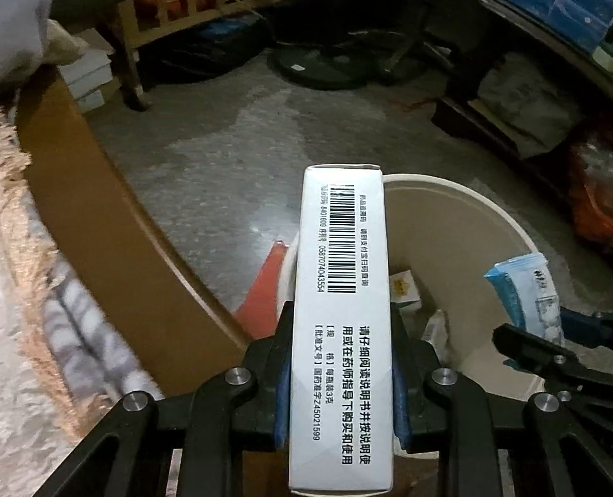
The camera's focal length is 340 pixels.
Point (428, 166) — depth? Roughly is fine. Roughly 0.84 metres from the viewpoint.
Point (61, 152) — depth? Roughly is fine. Roughly 0.22 metres from the viewpoint.
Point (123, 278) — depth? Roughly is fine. Roughly 0.17 metres from the viewpoint.
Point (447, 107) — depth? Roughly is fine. Roughly 0.85 metres from the viewpoint.
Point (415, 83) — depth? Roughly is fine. Roughly 1.04 metres from the viewpoint.
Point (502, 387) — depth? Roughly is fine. Roughly 0.28 metres from the viewpoint.
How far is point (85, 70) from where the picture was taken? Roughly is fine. I'd estimate 0.72 metres.
